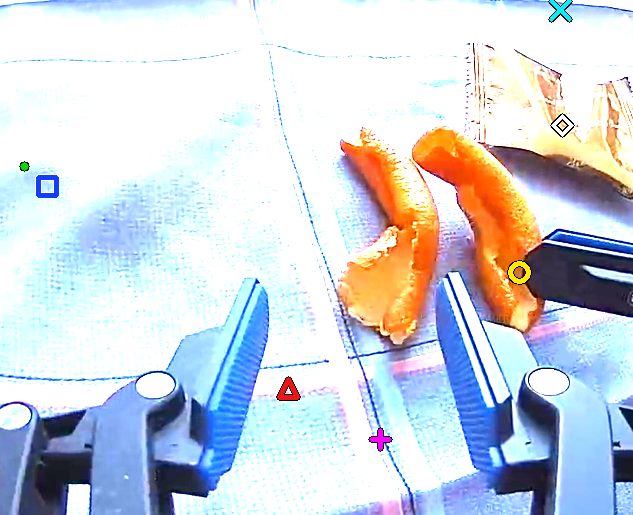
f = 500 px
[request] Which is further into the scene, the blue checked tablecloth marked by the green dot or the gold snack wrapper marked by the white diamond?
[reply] gold snack wrapper
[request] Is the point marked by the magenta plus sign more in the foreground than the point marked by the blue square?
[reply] yes
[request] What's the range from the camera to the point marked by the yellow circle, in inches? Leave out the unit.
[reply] 6.2
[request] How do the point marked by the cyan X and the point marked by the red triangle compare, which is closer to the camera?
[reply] point marked by the red triangle
